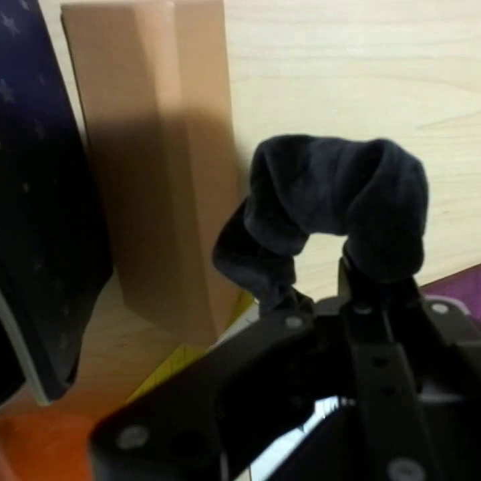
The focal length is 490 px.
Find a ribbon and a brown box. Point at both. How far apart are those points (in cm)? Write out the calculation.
Ribbon: at (324, 180), depth: about 13.4 cm
Brown box: at (164, 167), depth: about 20.6 cm
Gap in the image plane: about 6.4 cm
Depth gap = 20.6 - 13.4 = 7.2 cm
Total distance = sqrt(gap in the image plane^2 + depth gap^2) = sqrt(6.4^2 + 7.2^2) = 9.6 cm
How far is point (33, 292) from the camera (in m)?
0.175
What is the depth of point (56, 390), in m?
0.201
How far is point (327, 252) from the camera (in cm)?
31.5
